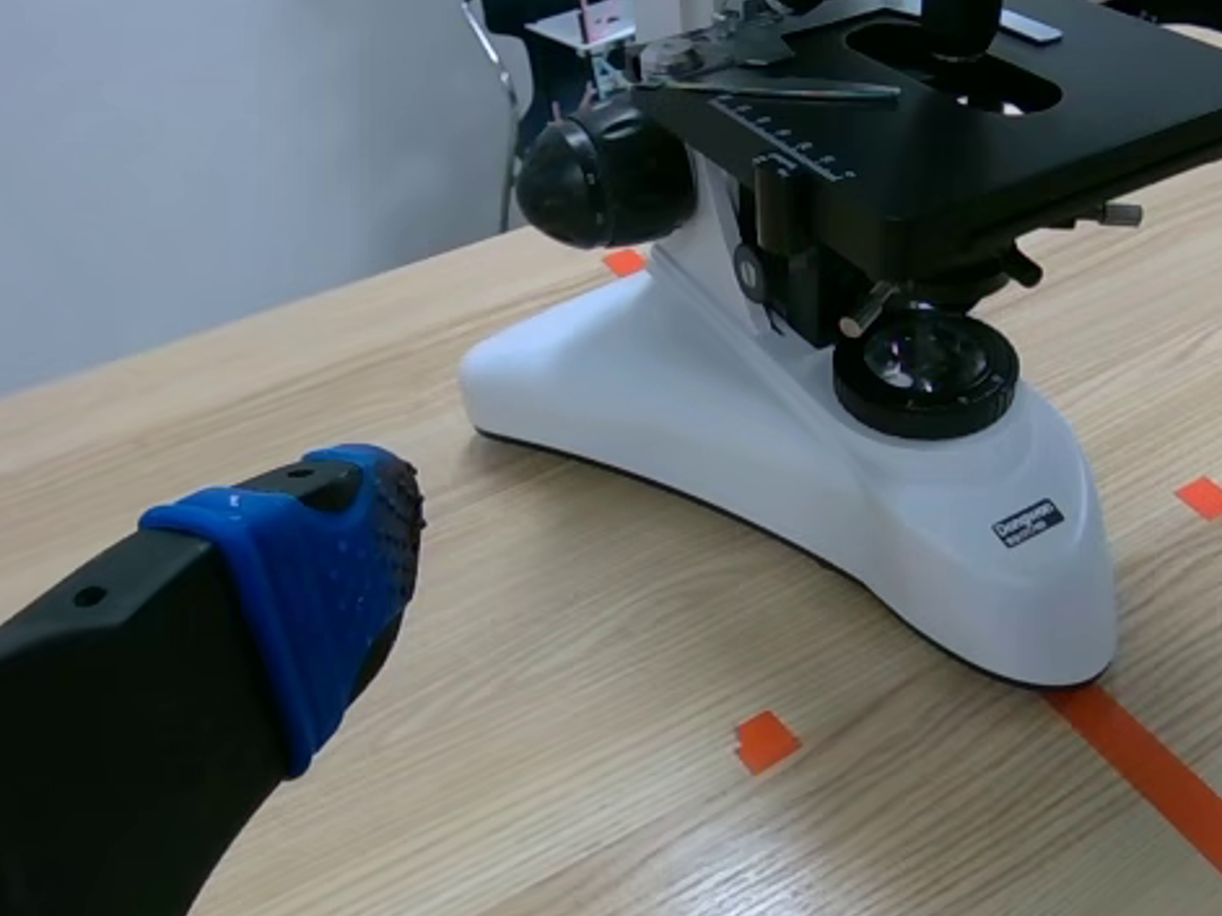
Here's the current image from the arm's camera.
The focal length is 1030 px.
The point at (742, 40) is 18.8 centimeters above the work surface.
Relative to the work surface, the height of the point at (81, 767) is 23.7 centimeters.
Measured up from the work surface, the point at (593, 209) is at 12.5 centimeters.
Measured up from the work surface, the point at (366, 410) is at 0.0 centimeters.
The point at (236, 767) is 22.2 centimeters above the work surface.
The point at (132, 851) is 22.8 centimeters above the work surface.
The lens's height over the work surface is 29.6 centimeters.
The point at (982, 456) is 6.8 centimeters above the work surface.
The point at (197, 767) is 22.7 centimeters above the work surface.
